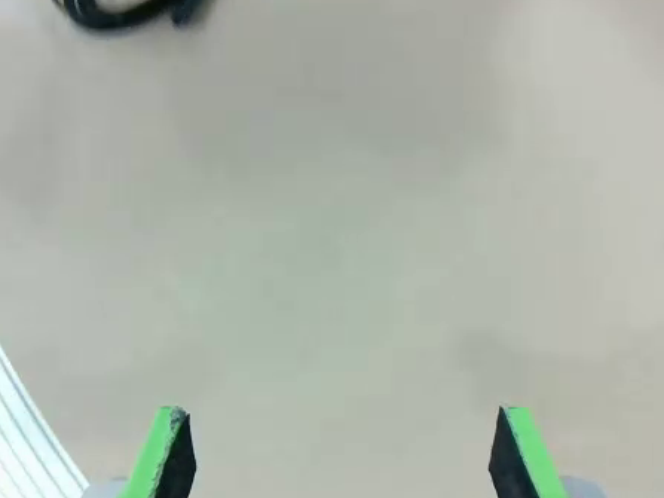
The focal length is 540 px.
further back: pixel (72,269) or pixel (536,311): Pixel (72,269)
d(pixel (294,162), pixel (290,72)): 6 centimeters
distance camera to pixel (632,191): 28 centimeters
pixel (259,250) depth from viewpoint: 32 centimeters
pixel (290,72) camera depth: 32 centimeters
